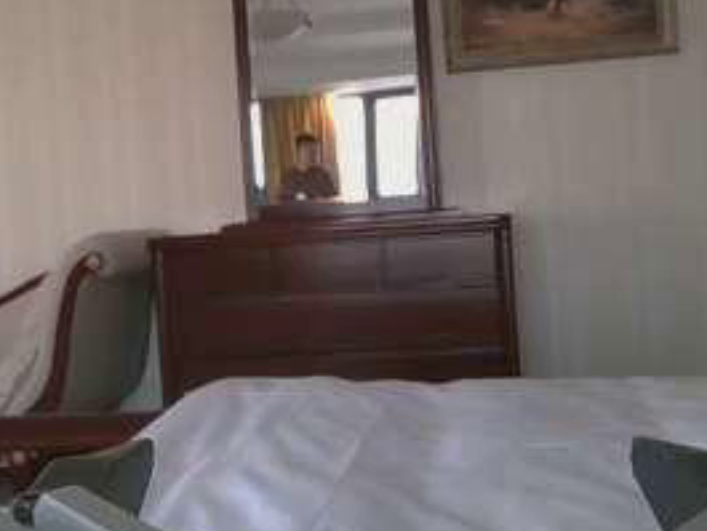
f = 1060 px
1. From the camera, how far is pixel 609,276 (meters)?
3.65
2. From the camera, how far is pixel 673,92 (meters)?
3.59
3. From the camera, how far is pixel 60,30 (meters)?
3.87
